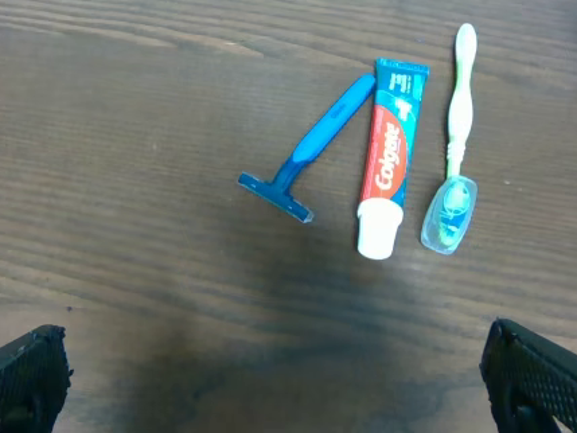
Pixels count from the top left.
Q1. is the toothpaste tube more than 0.85 cm across
(Y/N)
A1. Y.

Q2. So if the blue ridged handle at (322, 135) were to go to where the toothpaste tube at (402, 77) is, what's that move in the camera's left/right, up/down and forward/back? I need it in centimetres.
A2. right by 5.6, up by 4.1, forward by 3.7

